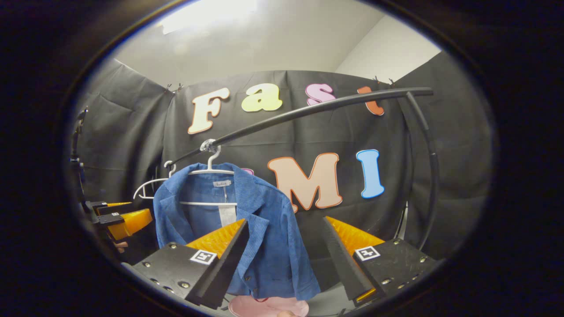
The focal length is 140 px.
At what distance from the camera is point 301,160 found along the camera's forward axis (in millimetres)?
656

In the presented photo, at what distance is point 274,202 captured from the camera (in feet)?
1.08

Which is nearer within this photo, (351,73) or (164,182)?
(164,182)

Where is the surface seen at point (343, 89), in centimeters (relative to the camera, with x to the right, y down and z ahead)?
(40.1, -54.1, 75.5)

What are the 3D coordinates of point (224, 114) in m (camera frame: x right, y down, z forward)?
(-0.329, -0.303, 0.710)

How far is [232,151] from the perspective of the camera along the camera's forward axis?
660 mm

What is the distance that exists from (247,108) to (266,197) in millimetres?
604

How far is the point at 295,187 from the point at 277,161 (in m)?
0.16

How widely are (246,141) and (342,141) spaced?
1.601ft

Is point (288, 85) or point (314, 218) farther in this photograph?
point (288, 85)

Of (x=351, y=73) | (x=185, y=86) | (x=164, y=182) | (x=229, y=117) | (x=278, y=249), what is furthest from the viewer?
(x=351, y=73)

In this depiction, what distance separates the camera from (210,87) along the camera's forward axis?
0.76 m

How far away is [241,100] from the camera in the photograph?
0.73 m

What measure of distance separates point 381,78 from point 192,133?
5.342 ft

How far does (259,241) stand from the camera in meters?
0.26

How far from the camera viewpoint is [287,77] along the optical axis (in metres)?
0.78

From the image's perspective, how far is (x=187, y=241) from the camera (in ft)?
0.72

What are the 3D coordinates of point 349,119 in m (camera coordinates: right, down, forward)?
(0.379, -0.272, 0.710)

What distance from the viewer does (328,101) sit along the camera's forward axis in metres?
0.20

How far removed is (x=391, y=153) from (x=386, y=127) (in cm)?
19.1

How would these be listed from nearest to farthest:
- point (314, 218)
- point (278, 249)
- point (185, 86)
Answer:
point (278, 249) → point (314, 218) → point (185, 86)

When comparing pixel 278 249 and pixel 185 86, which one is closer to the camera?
pixel 278 249

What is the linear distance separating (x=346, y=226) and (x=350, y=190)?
1.982ft
